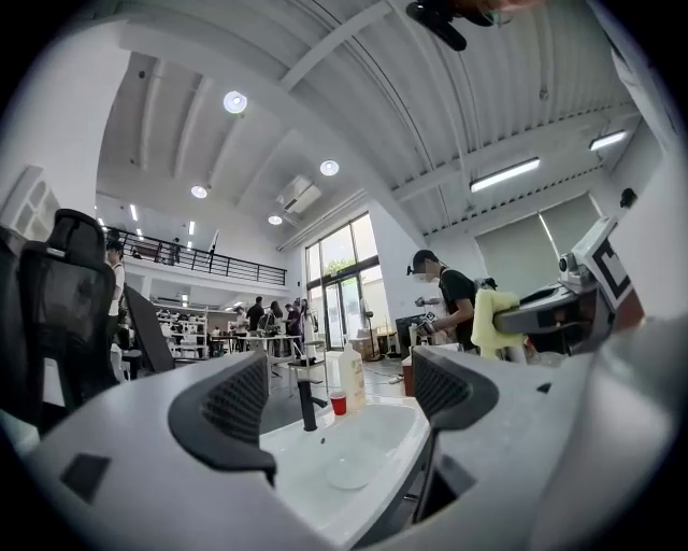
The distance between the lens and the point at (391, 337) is 3.68 m.
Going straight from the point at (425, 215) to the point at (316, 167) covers 3.76 m.
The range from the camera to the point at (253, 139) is 3.51 m.
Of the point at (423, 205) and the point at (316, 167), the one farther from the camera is the point at (316, 167).
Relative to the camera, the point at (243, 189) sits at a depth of 5.11 m.
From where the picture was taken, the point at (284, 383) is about 2.16 m away.
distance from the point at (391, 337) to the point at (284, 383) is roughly 2.61 m
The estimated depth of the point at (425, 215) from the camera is 2.95 m.
